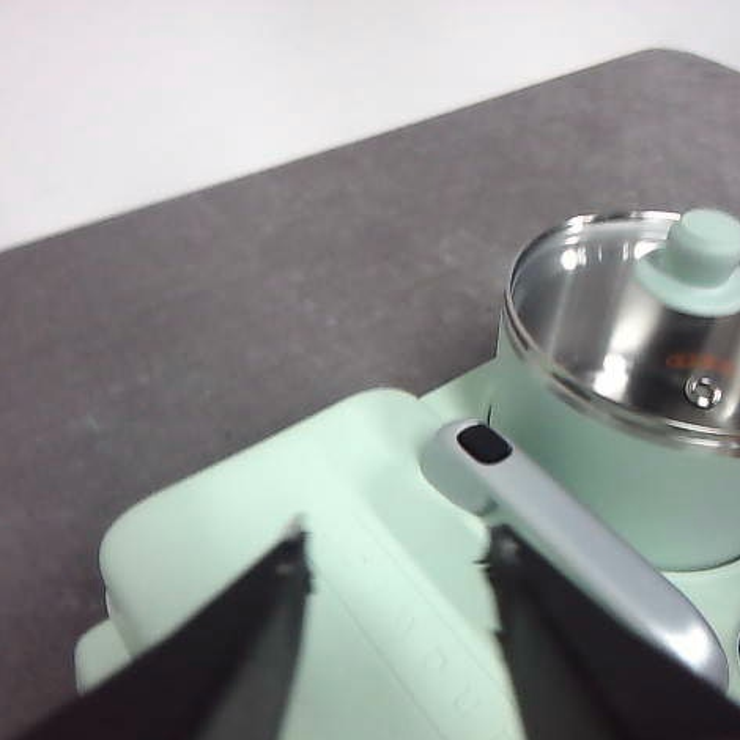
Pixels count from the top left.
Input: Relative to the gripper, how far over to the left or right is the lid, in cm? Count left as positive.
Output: -12.3
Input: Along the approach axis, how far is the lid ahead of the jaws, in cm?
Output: 19.7
